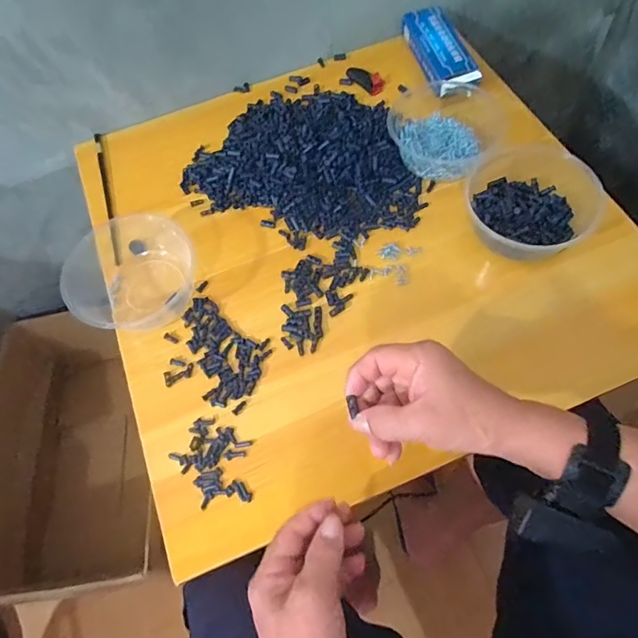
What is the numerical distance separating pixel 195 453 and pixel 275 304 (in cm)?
17.9

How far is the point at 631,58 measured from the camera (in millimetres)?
816

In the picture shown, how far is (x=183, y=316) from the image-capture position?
0.540 meters

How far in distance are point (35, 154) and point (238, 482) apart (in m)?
0.526

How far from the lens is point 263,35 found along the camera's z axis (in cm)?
64.9

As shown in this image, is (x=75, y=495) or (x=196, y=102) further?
(x=75, y=495)

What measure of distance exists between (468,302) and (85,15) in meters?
0.546

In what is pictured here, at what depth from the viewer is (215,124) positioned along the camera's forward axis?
0.666 metres

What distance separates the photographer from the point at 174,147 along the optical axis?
661mm

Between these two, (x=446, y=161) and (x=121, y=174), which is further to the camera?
(x=121, y=174)

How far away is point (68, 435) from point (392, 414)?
2.796 ft

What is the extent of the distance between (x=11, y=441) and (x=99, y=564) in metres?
0.293

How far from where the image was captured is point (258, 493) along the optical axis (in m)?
0.456

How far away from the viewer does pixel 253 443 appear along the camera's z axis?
1.560 ft

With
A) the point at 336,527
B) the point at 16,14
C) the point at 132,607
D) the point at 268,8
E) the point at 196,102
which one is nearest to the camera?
the point at 336,527

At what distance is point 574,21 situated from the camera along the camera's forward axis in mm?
811

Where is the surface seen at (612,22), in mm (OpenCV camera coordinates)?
(492, -497, 803)

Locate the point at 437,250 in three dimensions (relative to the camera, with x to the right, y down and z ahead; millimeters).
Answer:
(136, -79, 551)

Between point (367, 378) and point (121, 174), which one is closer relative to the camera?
point (367, 378)

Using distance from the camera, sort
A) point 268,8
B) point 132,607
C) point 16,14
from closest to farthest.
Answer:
point 16,14
point 268,8
point 132,607

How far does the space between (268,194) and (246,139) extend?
0.295ft

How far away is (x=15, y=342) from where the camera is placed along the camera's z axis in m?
0.912

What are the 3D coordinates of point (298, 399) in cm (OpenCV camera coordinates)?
(-2.1, 8.3, 49.0)
